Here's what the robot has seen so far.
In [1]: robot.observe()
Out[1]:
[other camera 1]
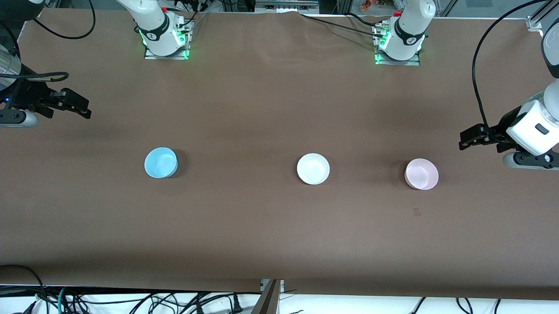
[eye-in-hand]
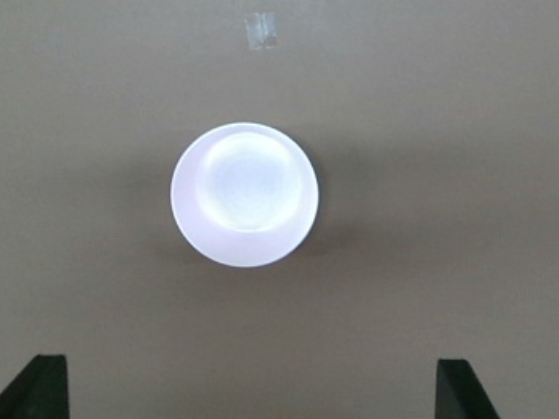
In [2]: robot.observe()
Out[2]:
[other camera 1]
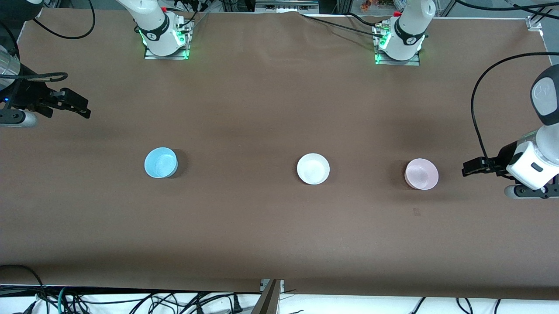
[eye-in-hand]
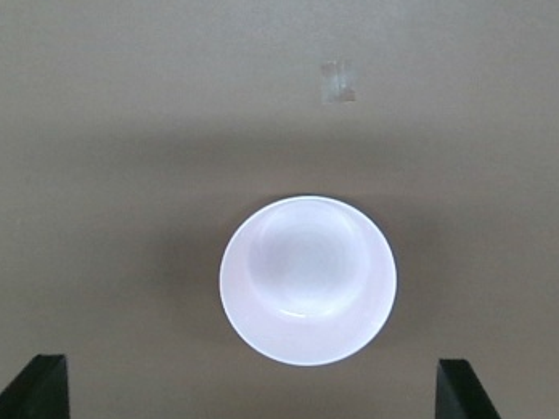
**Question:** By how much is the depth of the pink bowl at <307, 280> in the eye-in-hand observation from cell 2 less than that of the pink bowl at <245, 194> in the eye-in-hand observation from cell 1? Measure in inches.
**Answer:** 3.3 in

